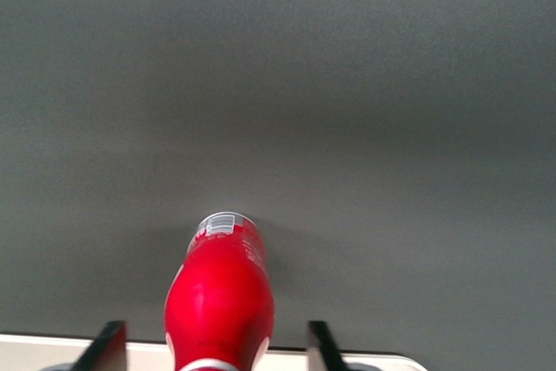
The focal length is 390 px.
**Estimate the sideways and vertical offset of the red bottle at x=219, y=310 from the gripper's line of sight.**
right 0.3 cm; up 1.4 cm

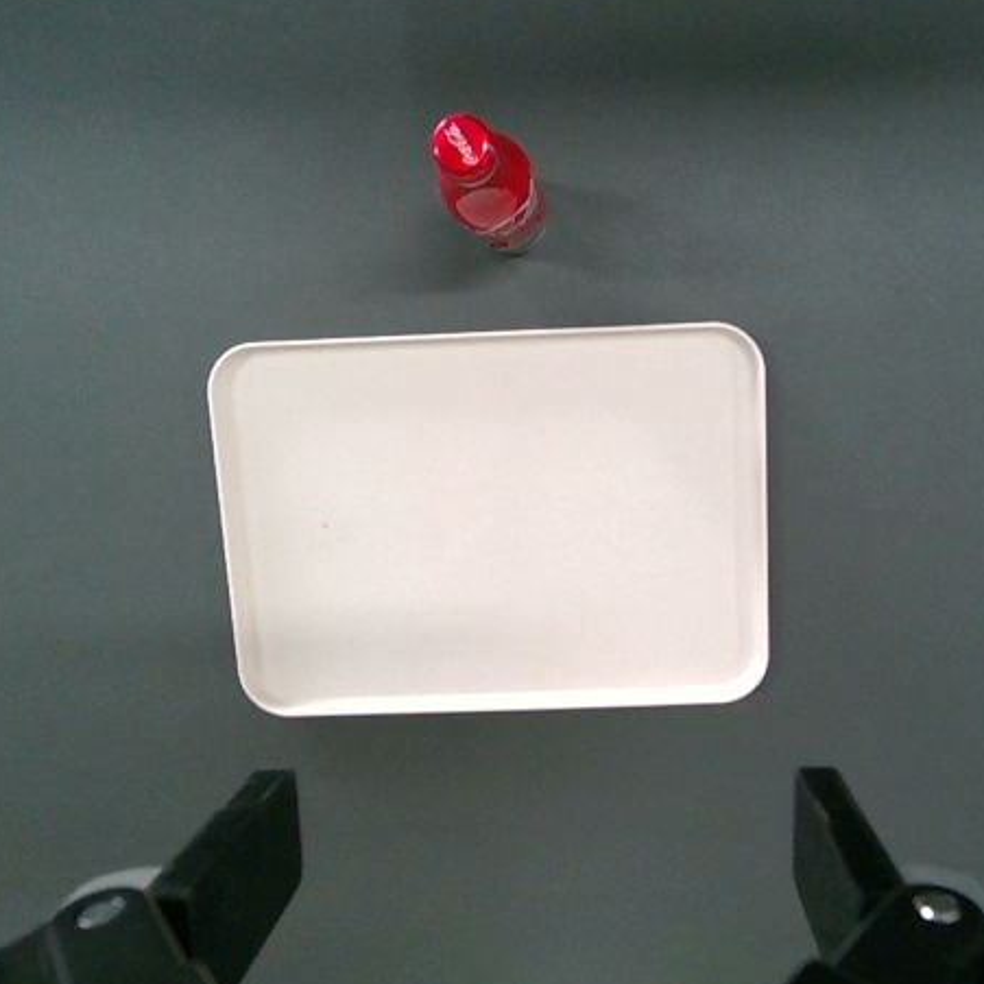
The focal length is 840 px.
**Estimate the sideways and vertical offset of the red bottle at x=489, y=193 from the gripper's line of sight.
a. right 4.2 cm; up 16.8 cm
b. left 4.2 cm; up 16.8 cm
c. right 4.2 cm; down 16.8 cm
d. left 4.2 cm; down 16.8 cm**
b

